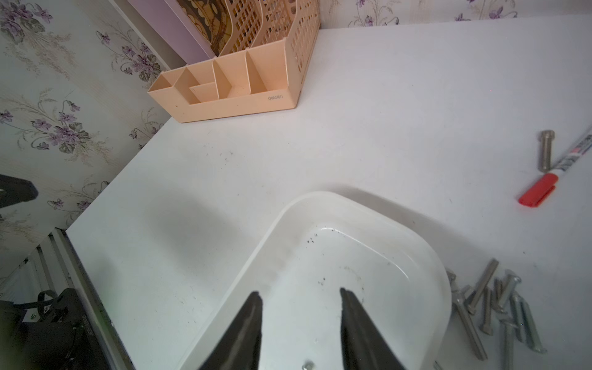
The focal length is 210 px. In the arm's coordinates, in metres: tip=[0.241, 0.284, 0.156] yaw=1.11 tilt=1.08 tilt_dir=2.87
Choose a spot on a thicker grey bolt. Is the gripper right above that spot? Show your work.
Thicker grey bolt: pixel (471, 306)
Spot straight below the gripper: (345, 319)
Gap right in the picture: about 0.113 m
Gap up in the picture: about 0.009 m
Picture right, in the arm's axes = (cos(yaw), sin(yaw)) = (cos(1.11), sin(1.11)) = (0.445, 0.896)
Picture up, in the arm's axes = (-sin(yaw), cos(yaw)) = (-0.896, 0.445)
Move = gap right * picture right + gap up * picture up = 0.113 * (0.445, 0.896) + 0.009 * (-0.896, 0.445) = (0.042, 0.105) m
Target = tip + move = (0.241, 0.284) + (0.042, 0.105) = (0.283, 0.389) m
Distance to move = sqrt(0.042^2 + 0.105^2) = 0.113 m
Lined up (within 0.02 m)? 0.113 >= 0.02, so no
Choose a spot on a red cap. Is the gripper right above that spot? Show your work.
Red cap: pixel (533, 197)
Spot straight below the gripper: (345, 319)
Gap right in the picture: about 0.199 m
Gap up in the picture: about 0.098 m
Picture right, in the arm's axes = (cos(yaw), sin(yaw)) = (cos(1.11), sin(1.11)) = (0.445, 0.896)
Picture up, in the arm's axes = (-sin(yaw), cos(yaw)) = (-0.896, 0.445)
Move = gap right * picture right + gap up * picture up = 0.199 * (0.445, 0.896) + 0.098 * (-0.896, 0.445) = (0.001, 0.222) m
Target = tip + move = (0.241, 0.284) + (0.001, 0.222) = (0.242, 0.506) m
Distance to move = sqrt(0.001^2 + 0.222^2) = 0.222 m
Lined up (within 0.02 m)? 0.222 >= 0.02, so no
